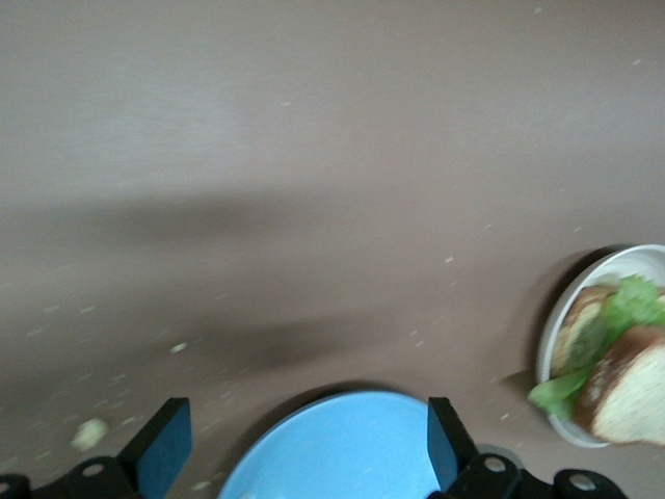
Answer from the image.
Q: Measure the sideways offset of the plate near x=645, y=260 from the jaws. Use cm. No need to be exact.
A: Best guess: 30 cm right.
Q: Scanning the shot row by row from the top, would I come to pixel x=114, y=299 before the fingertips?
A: Yes.
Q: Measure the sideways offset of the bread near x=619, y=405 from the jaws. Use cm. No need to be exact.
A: Best guess: 24 cm right.
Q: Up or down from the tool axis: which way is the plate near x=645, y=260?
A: You'd move up.
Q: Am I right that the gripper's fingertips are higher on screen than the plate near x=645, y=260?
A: No.
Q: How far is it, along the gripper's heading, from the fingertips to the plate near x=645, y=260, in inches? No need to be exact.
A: 8 in more.
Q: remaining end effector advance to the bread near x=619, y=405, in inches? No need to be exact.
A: Around 6 in forward.
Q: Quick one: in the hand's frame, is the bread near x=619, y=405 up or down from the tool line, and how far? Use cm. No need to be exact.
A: Shift 7 cm down.
